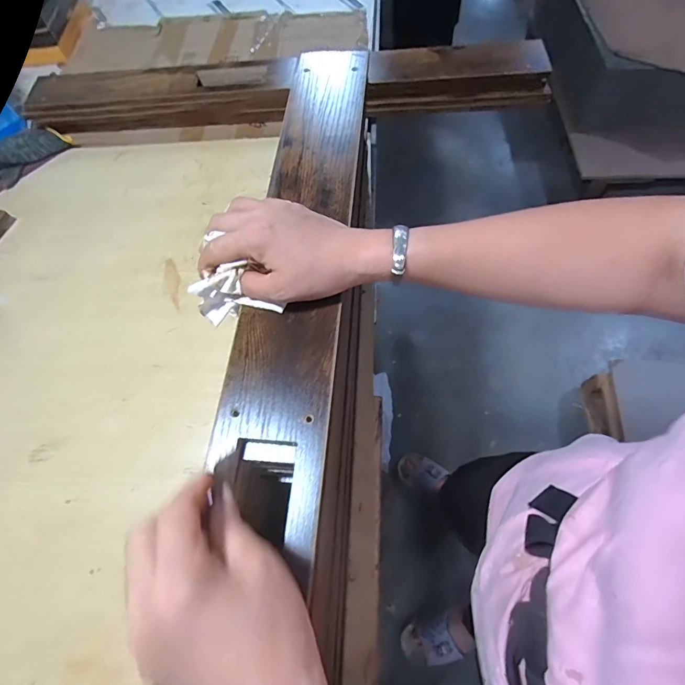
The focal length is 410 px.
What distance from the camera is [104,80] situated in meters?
0.72

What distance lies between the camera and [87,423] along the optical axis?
0.51 metres

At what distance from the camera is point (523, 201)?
184.8 centimetres

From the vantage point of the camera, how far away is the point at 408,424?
1290mm

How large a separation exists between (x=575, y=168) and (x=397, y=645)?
1.82m

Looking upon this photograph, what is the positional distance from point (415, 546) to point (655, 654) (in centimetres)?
106.0

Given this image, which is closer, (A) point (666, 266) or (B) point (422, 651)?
(A) point (666, 266)

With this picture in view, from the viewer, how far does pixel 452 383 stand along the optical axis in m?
1.29

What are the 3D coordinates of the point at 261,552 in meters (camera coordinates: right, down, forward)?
(-0.043, 0.112, 0.218)

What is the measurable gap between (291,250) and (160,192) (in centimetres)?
48.7

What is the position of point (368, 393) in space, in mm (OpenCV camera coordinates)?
(32, 63, 506)

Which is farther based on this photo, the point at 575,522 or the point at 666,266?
the point at 575,522

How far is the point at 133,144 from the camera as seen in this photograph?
0.75 metres

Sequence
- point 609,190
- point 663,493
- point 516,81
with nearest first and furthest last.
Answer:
point 663,493 < point 516,81 < point 609,190

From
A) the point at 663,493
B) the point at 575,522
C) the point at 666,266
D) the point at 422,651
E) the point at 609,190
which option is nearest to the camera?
the point at 663,493

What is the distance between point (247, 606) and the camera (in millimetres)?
191

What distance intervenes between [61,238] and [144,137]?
24.9cm

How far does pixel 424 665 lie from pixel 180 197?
4.042ft

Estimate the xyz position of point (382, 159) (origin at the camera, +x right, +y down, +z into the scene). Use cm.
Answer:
(16.5, -75.5, 168.6)

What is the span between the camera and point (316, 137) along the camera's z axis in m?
0.43

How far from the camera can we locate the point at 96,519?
18.10 inches

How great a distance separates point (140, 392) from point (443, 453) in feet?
3.23

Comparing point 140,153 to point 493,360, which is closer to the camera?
point 140,153
